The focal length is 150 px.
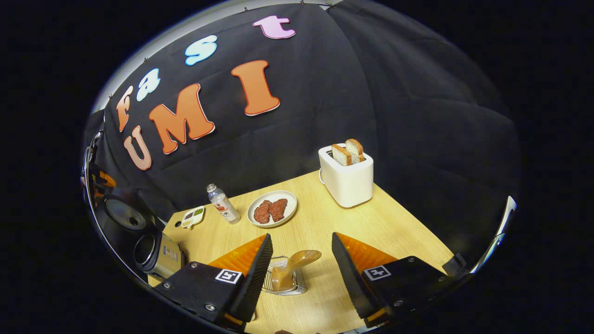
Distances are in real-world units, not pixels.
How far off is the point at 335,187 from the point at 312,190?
0.17 m

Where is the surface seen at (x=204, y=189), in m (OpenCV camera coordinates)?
(-0.536, 0.129, 0.722)

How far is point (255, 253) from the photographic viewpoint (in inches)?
3.97

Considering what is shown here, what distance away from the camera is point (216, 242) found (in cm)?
43.0

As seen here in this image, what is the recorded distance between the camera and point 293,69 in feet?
1.73

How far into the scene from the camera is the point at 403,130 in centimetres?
54.9

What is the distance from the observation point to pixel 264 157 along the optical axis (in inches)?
27.80

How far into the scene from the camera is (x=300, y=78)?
55.4 cm

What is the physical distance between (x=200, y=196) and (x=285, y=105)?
745 mm

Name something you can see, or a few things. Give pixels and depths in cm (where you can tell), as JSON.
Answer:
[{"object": "wire chopstick holder", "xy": [284, 280]}, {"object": "wooden spoon", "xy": [301, 257]}, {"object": "small bottle", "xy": [222, 203], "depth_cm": 47.5}, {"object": "wooden table", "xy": [399, 232], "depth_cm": 28.3}, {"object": "open rice cooker", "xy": [148, 246]}, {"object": "white toaster", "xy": [347, 179], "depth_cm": 37.7}]

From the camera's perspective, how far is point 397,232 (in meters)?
0.28

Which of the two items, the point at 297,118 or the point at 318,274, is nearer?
the point at 318,274

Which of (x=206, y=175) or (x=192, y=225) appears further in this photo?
(x=206, y=175)

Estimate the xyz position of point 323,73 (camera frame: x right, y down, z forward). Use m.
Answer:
(0.115, -0.508, 0.555)

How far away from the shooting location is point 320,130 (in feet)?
2.26

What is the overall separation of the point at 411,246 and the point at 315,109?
686 mm

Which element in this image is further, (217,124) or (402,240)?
(217,124)

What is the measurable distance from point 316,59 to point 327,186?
2.163 ft
